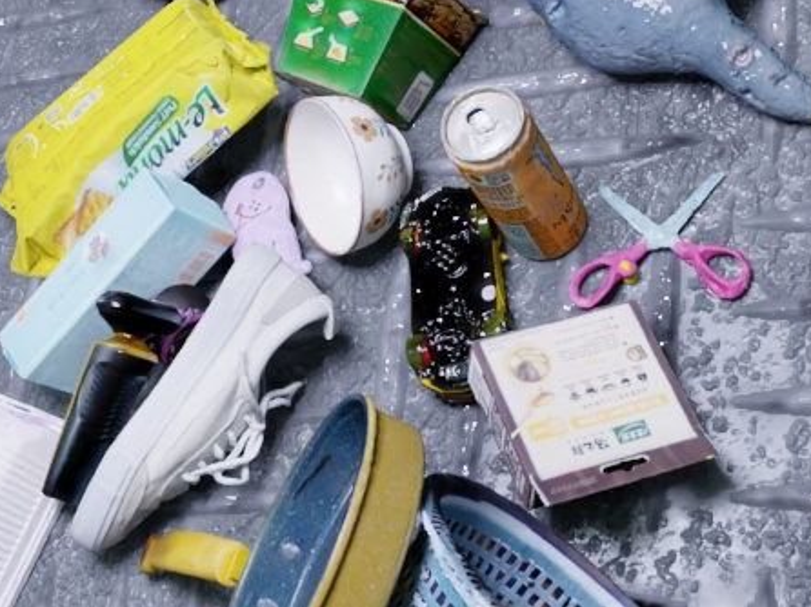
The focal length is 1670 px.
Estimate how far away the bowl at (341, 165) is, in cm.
118.3
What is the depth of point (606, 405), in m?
0.996
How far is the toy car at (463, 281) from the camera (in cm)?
112.9
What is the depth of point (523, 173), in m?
1.061
